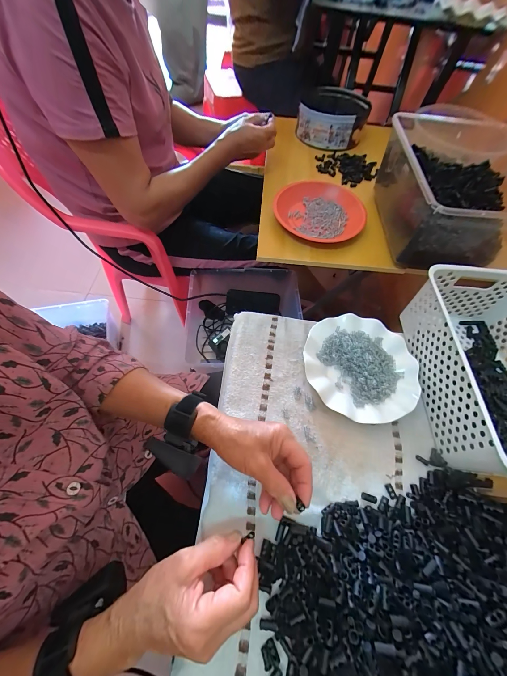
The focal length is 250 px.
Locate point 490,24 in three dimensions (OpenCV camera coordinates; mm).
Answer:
(632, -838, 672)

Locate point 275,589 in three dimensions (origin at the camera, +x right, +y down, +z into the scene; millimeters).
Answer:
(25, 285, 286)

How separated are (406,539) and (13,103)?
33.94 inches

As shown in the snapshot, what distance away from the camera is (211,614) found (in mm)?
211

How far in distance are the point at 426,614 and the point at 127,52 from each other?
844mm

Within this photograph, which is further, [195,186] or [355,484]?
[195,186]

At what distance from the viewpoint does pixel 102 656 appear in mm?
216

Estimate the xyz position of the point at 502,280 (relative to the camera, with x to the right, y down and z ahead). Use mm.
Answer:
(416, -95, 420)

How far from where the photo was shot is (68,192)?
54.7 centimetres

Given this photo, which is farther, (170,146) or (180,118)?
(180,118)

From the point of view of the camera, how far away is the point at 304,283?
89.3cm

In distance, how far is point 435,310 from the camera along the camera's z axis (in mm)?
391

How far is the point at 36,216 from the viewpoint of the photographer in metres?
1.739

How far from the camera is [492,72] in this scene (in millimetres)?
1320

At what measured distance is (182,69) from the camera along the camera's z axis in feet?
5.935

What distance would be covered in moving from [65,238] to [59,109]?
1.879 metres

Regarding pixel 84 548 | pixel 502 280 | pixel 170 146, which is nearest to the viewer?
pixel 84 548

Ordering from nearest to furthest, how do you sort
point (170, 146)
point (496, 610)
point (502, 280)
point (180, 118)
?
point (496, 610)
point (502, 280)
point (170, 146)
point (180, 118)

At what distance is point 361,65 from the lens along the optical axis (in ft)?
4.022

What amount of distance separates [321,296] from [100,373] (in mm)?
749

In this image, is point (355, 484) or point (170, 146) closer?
point (355, 484)

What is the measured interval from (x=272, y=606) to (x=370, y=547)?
12.7 cm

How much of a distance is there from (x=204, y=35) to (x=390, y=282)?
6.822 ft
